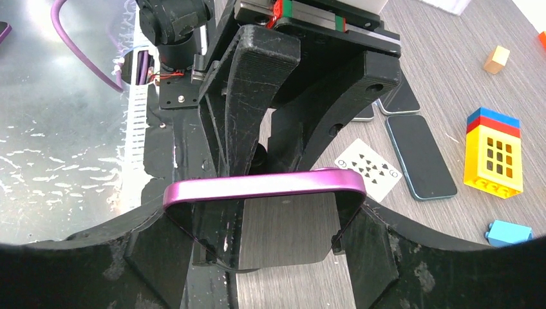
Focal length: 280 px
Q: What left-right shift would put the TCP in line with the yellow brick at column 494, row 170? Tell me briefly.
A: Estimate: 12.7 inches to the right.
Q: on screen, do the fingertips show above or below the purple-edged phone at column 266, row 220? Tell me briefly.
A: The fingertips appear above the purple-edged phone at column 266, row 220 in the shot.
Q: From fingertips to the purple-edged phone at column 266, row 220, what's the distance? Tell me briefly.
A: 1.8 inches in a straight line.
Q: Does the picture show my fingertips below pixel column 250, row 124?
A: Yes.
